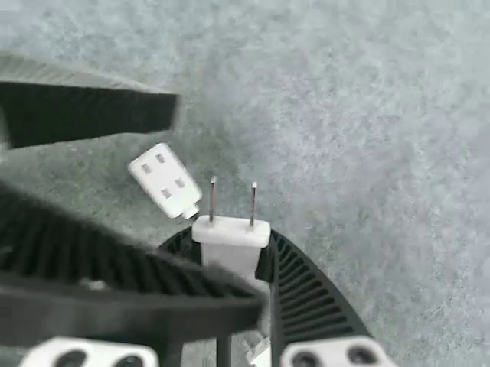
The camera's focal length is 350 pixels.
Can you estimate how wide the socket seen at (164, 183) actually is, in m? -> Around 0.034 meters, I'd say.
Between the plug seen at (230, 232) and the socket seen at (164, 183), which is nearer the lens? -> The plug is closest.
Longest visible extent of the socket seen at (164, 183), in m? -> It's 0.060 meters long.
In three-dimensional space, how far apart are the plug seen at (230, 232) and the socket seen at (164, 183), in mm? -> Looks like 136 millimeters.
